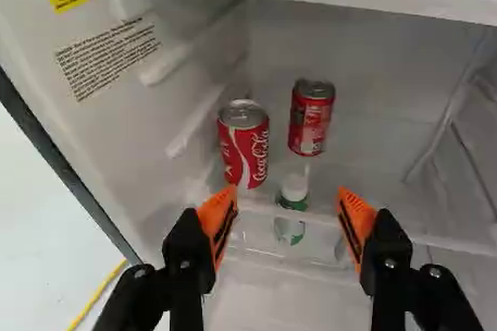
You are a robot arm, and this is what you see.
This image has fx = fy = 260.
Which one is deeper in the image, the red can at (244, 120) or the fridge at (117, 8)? red can
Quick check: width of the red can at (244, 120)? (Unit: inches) 2.2
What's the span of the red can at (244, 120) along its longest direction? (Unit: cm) 11.0
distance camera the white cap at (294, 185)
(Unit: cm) 38.8
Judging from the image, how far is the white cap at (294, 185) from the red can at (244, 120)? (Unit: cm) 14.5
